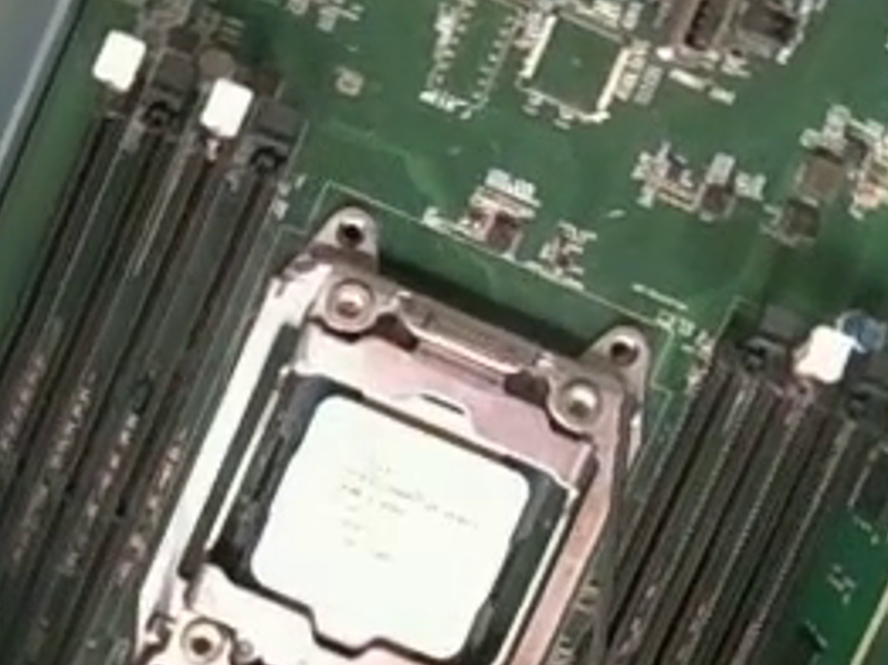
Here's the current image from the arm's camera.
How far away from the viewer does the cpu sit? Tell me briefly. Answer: About 0.252 metres from the camera.
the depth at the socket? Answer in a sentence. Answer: Its depth is about 0.252 metres.
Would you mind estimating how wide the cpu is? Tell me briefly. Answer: The cpu: about 0.045 metres.
